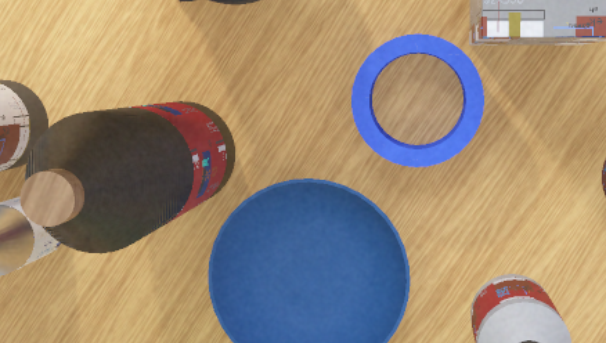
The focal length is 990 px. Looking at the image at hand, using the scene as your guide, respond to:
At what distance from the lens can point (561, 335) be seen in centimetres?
71.1

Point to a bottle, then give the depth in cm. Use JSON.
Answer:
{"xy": [519, 335], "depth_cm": 69.9}

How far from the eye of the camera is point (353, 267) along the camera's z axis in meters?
0.83

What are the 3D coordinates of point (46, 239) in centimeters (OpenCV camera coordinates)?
(-20.6, 5.5, 80.6)

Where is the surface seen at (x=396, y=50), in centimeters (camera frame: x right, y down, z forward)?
(7.3, -9.4, 76.9)

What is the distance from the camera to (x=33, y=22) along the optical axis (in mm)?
850

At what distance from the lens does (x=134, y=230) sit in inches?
23.85

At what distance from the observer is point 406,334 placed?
2.753ft

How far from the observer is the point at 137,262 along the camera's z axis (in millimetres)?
860

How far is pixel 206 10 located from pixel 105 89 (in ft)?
0.36

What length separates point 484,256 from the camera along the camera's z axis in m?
0.82

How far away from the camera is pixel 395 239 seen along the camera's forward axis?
79.6 cm
